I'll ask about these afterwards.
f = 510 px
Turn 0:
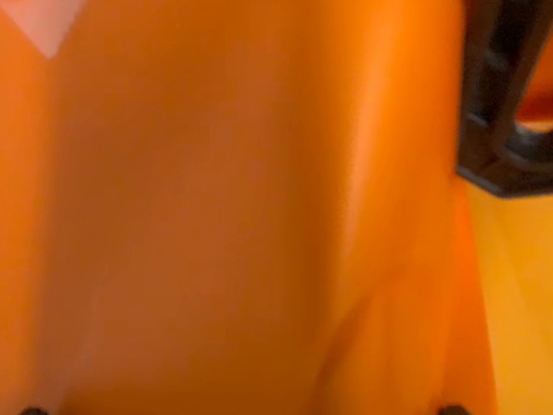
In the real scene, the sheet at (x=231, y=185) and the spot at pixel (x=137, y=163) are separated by 2 centimeters, point to point.
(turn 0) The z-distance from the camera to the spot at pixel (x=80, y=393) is 9 centimeters.
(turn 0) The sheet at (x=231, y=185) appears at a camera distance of 7 centimeters.
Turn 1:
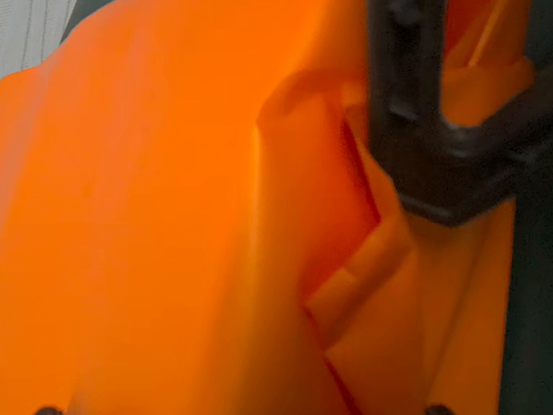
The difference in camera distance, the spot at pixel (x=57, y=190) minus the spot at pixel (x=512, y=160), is 5 centimeters.
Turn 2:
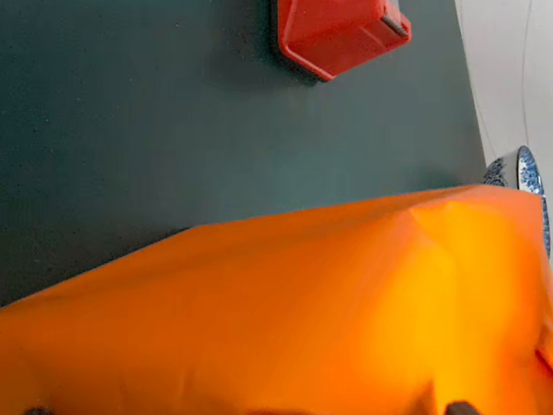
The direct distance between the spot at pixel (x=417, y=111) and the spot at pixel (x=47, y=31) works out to 36 centimeters.
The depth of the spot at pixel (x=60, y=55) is 18 centimeters.
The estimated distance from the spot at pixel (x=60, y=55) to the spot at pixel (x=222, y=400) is 15 centimeters.
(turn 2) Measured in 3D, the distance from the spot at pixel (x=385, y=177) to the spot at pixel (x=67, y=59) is 27 centimeters.
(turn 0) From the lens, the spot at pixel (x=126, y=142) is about 8 centimeters away.
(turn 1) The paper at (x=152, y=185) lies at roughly 10 centimeters from the camera.
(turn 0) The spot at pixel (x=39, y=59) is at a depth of 9 centimeters.
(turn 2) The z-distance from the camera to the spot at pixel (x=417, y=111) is 47 centimeters.
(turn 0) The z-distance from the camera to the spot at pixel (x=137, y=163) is 8 centimeters.
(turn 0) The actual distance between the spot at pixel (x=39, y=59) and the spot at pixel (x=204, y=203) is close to 4 centimeters.
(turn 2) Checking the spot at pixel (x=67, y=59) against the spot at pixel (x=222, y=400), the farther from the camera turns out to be the spot at pixel (x=67, y=59).
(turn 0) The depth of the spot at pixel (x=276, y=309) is 7 centimeters.
